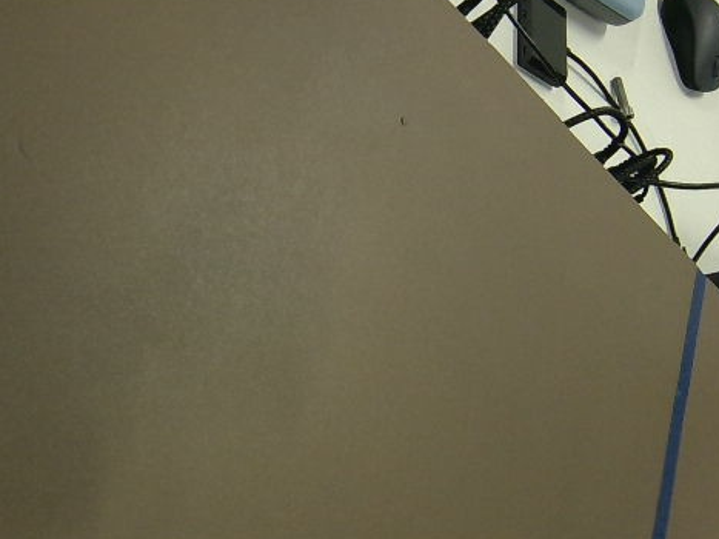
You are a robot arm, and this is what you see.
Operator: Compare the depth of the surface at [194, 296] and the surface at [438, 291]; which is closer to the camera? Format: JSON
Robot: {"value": "surface at [194, 296]"}
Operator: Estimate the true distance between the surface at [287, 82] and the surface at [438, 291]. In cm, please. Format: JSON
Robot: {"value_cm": 10.1}
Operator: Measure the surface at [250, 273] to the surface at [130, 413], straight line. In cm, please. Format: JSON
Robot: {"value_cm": 6.1}
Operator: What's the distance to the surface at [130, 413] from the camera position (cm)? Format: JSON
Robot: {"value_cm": 20.1}
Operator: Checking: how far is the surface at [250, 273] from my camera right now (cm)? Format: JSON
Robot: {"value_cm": 23.7}
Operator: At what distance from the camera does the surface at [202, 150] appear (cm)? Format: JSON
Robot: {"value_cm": 23.6}
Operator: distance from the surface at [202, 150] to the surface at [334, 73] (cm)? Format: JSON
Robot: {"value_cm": 7.4}
